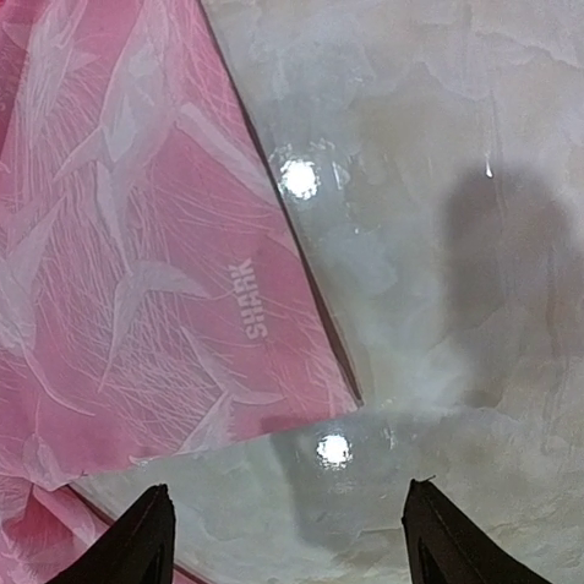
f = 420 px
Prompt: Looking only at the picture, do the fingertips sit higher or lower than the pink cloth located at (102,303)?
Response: Lower.

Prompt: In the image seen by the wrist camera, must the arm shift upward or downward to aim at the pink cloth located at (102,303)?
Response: Up.

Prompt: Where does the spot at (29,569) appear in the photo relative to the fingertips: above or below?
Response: Below.

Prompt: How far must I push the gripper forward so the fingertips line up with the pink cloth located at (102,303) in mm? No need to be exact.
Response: 77 millimeters.

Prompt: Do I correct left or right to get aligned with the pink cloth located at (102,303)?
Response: Left.

